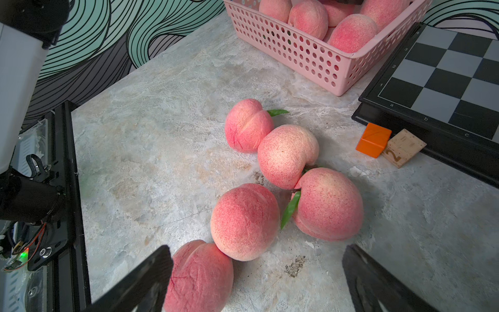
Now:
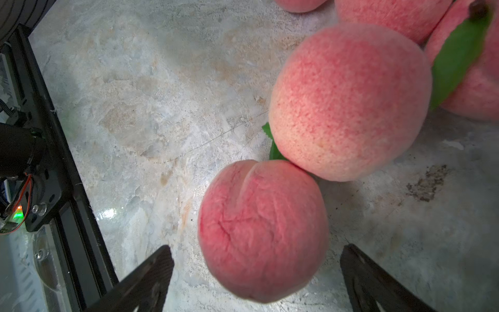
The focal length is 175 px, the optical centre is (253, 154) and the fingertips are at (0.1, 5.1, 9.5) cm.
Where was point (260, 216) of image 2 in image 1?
[190, 276]
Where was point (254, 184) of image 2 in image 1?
[192, 259]
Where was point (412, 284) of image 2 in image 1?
out of view
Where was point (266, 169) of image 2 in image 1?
[201, 250]
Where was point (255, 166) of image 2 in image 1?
[198, 247]
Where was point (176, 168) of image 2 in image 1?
[157, 234]
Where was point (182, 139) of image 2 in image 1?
[165, 213]
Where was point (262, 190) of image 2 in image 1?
[195, 263]
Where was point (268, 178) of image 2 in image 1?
[200, 256]
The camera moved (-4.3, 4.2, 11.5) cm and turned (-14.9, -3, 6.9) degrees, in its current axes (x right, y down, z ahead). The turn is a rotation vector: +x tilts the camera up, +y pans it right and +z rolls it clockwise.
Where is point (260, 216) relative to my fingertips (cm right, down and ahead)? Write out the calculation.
Same point in image 1: (190, 276)
Lens distortion: small, but non-square pixels can throw off triangulation
Estimated depth ≈ 7.3 cm
Right of the camera ≈ 0.2 cm
Down from the camera ≈ 2.4 cm
Offset = (right, down, depth) - fingertips = (0.2, 2.4, 7.3) - (0.1, 5.1, 9.5) = (0.1, -2.7, -2.2) cm
If I closed now, would that point be between the fingertips? no
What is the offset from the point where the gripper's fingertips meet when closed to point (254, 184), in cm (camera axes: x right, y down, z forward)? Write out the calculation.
Same point in image 1: (192, 259)
Lens distortion: small, but non-square pixels can throw off triangulation
Estimated depth ≈ 8.2 cm
Right of the camera = (x - centre x) * depth / focal length = (254 - 253) * 8.2 / 175 = 0.0 cm
Down from the camera = (y - centre y) * depth / focal length = (184 - 154) * 8.2 / 175 = 1.4 cm
Offset = (right, down, depth) - fingertips = (0.0, 1.4, 8.2) - (0.1, 5.1, 9.5) = (-0.1, -3.7, -1.3) cm
If I closed now, would that point be between the fingertips? no
